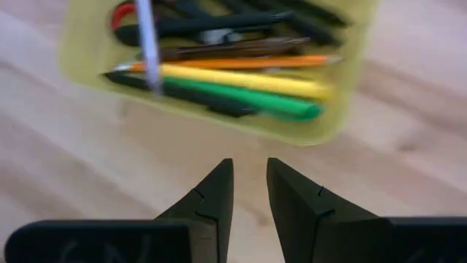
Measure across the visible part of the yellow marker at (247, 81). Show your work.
True size ≈ 13.1 cm
Opposite edges: (161, 71), (331, 92)
Apparent size = √((331 − 161)² + (92 − 71)²) = 171 px
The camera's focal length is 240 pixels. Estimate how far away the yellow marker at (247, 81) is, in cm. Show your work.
Distance from the camera = focal length × true size / apparent size = 240 × 13.1 / 171 = 18.4 cm
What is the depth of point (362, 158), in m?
0.18
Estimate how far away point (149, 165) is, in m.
0.21
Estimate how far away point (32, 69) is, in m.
0.24
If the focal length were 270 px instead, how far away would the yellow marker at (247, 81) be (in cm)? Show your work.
Distance from the camera = focal length × true size / apparent size = 270 × 13.1 / 171 = 20.7 cm
